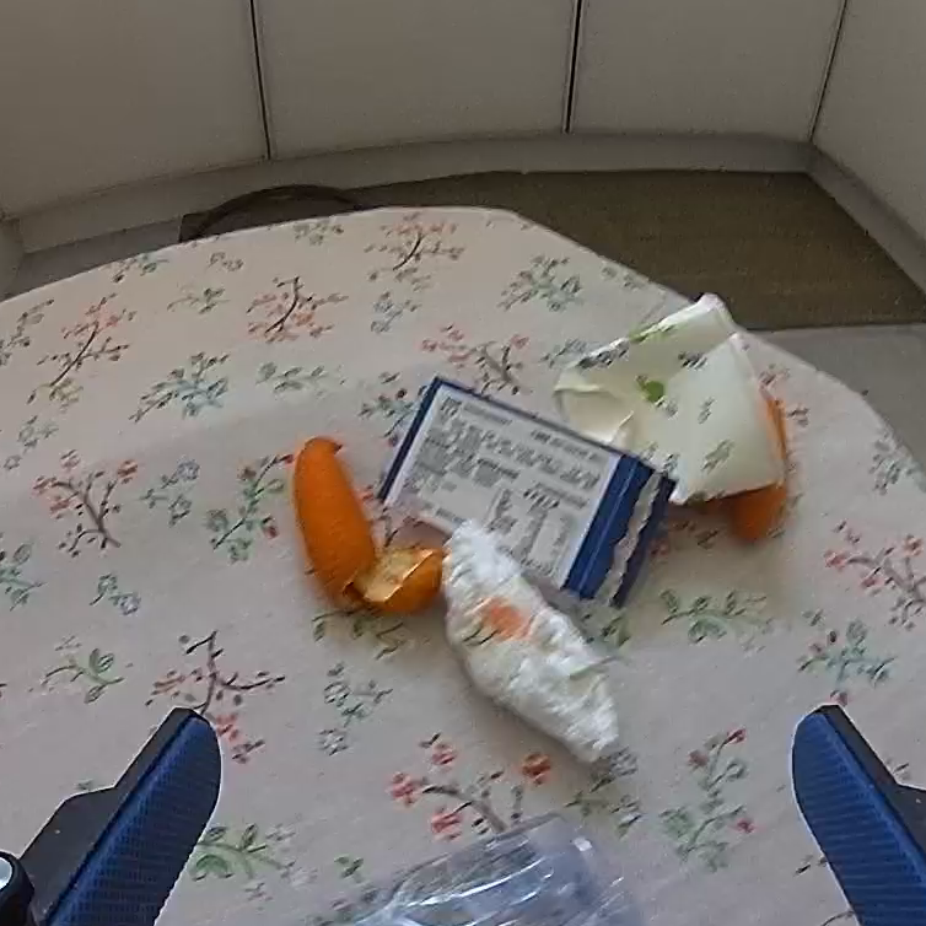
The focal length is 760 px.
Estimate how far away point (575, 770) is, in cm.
25.2
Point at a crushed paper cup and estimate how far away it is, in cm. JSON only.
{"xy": [678, 397], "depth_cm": 30.8}
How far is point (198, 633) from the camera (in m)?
0.277
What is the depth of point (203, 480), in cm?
31.3
